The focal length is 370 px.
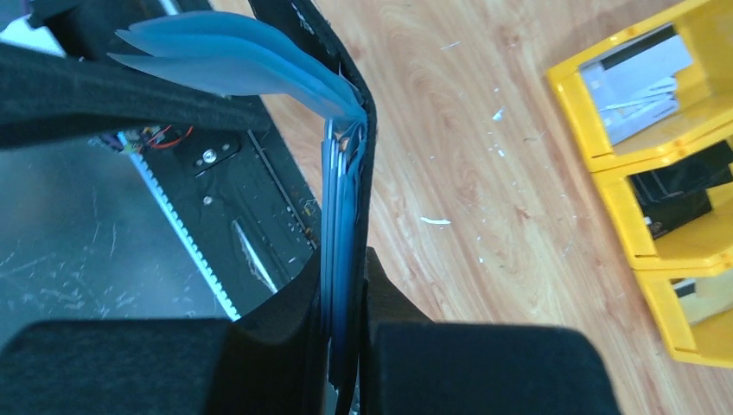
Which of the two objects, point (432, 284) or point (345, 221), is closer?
point (345, 221)

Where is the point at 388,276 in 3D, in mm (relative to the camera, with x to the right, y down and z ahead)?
(30, 83, 437)

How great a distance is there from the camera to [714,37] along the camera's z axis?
1.264 feet

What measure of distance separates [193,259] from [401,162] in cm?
26.6

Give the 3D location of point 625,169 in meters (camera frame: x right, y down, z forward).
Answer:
(0.263, -0.036, 0.370)

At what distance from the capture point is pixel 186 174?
0.419 metres

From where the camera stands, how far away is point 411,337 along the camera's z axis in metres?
0.033

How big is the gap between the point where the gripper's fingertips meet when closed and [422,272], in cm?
30.4

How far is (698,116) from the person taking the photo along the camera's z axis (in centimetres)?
36.6

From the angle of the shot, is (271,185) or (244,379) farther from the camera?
(271,185)

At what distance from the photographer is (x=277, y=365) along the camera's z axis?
48 millimetres

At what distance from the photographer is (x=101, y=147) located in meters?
0.415

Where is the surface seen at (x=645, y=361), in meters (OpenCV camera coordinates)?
(0.347, 0.192, 0.453)

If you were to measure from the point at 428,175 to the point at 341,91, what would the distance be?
347mm

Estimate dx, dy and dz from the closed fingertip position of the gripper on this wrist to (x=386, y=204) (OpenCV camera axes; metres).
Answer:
(0.033, -0.021, 0.278)

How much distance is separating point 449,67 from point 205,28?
0.367 metres

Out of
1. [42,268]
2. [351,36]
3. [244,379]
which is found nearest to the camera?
[244,379]

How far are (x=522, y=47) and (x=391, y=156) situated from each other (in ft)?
0.613

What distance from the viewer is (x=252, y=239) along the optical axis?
430mm

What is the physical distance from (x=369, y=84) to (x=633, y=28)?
24.9 cm

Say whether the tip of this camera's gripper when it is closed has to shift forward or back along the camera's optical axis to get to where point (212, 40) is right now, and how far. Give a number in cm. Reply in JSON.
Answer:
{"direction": "back", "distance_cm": 6.4}

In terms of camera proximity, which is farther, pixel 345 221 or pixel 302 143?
pixel 302 143

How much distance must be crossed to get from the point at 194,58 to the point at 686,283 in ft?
1.807

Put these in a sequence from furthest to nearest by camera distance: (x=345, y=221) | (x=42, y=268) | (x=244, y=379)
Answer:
(x=42, y=268) → (x=345, y=221) → (x=244, y=379)

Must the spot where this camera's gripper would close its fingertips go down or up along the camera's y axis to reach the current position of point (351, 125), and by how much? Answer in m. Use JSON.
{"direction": "up", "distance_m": 0.038}

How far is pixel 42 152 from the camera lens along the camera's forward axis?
415 millimetres

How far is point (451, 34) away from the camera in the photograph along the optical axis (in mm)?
404
